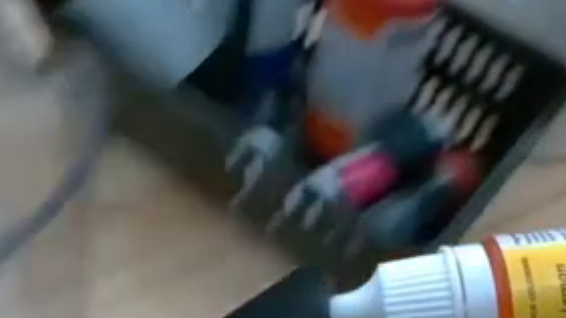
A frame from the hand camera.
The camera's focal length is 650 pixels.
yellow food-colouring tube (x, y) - (x=510, y=294)
